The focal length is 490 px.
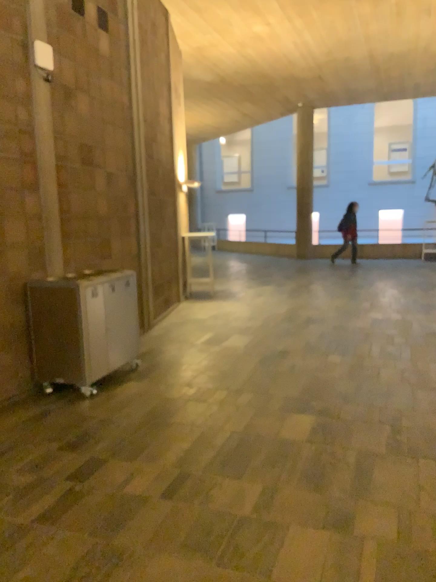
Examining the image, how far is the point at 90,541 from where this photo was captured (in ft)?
7.70

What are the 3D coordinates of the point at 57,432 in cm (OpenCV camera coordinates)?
(-116, 106, 354)

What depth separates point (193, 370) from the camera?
477 centimetres

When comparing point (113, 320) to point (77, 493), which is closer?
point (77, 493)

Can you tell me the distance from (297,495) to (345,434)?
0.85 m

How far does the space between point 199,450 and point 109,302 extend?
1903 mm

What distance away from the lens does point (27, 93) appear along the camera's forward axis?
4258 millimetres

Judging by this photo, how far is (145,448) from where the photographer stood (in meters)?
3.26

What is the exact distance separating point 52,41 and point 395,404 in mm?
4341

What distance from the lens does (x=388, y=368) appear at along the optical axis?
468 cm

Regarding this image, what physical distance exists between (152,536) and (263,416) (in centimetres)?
153

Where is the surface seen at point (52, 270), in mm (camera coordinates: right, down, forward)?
(-1540, -131, 4578)

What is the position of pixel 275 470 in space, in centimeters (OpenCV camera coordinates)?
(34, 111, 292)

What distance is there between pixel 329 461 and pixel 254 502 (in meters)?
0.65

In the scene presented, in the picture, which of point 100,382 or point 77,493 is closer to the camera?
point 77,493

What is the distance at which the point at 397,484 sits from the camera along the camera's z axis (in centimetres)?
276

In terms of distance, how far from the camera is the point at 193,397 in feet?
13.5

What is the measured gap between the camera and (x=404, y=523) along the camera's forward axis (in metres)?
2.43

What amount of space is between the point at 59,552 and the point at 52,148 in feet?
11.3

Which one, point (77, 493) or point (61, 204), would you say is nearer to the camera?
point (77, 493)

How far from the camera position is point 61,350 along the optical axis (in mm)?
4301
